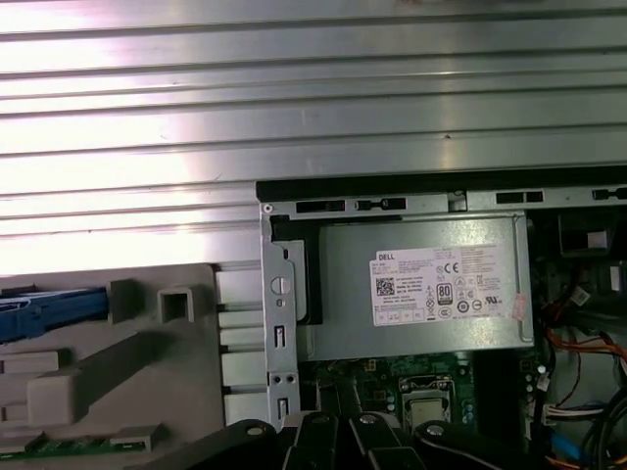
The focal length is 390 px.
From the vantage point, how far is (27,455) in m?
0.336

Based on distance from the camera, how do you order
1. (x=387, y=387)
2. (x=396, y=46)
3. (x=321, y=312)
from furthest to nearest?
1. (x=396, y=46)
2. (x=387, y=387)
3. (x=321, y=312)

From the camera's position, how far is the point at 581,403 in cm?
34.6

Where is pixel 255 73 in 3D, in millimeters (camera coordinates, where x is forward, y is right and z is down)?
(383, -58, -165)

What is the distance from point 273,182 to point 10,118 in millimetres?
336

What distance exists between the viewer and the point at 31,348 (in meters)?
0.359

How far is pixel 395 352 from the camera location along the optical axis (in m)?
0.220

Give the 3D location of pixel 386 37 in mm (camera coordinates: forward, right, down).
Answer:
(387, 73, -204)

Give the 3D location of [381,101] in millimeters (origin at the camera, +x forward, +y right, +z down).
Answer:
(386, 68, -138)

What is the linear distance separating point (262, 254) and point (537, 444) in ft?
1.060

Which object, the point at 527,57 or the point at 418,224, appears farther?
the point at 527,57

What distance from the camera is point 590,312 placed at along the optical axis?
0.336 meters

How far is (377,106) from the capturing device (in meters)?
0.386

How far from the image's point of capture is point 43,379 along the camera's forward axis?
23.0cm

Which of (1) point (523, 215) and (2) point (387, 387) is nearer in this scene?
(1) point (523, 215)

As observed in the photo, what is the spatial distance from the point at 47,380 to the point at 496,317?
0.267 meters

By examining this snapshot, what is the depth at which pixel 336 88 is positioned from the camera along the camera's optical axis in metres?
0.385

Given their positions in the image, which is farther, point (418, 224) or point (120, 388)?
point (120, 388)

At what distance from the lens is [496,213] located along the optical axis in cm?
22.4

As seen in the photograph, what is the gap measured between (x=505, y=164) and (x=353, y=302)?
26.3 centimetres

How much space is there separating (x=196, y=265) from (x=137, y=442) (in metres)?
0.163

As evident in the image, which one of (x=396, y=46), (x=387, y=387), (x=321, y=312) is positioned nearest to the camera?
(x=321, y=312)

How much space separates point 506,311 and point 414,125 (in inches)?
8.91
